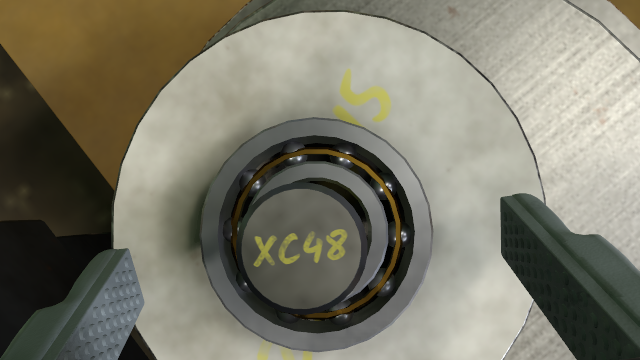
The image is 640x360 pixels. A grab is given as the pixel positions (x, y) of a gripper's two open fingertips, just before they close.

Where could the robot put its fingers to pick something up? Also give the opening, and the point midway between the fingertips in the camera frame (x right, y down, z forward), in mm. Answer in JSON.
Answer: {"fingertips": [[217, 141], [419, 322]], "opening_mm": 90, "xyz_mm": [-1, 17, 178]}

